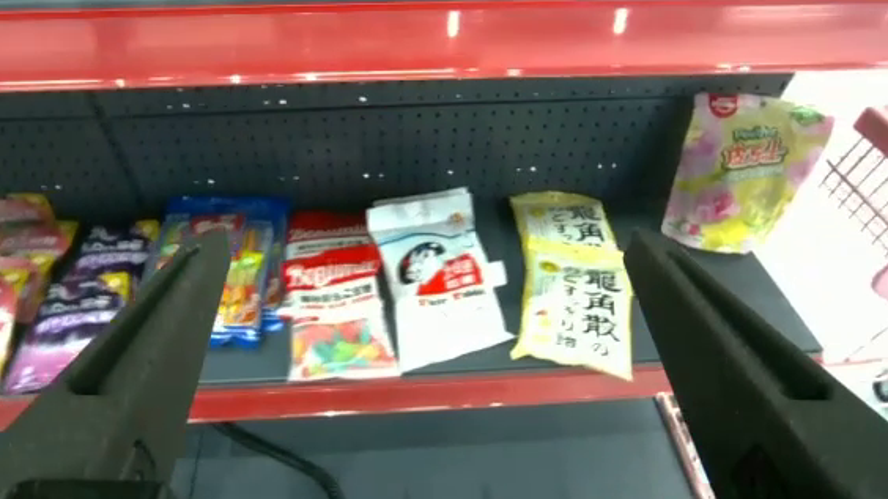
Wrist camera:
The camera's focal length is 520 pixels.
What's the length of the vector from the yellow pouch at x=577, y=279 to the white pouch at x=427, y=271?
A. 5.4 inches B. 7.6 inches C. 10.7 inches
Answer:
B. 7.6 inches
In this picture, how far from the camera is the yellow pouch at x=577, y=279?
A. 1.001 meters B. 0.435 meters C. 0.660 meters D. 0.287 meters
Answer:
C. 0.660 meters
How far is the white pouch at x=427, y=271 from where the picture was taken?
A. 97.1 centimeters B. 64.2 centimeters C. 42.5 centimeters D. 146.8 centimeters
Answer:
B. 64.2 centimeters
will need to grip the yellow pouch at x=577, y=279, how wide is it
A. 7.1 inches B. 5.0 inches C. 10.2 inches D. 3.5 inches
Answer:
B. 5.0 inches
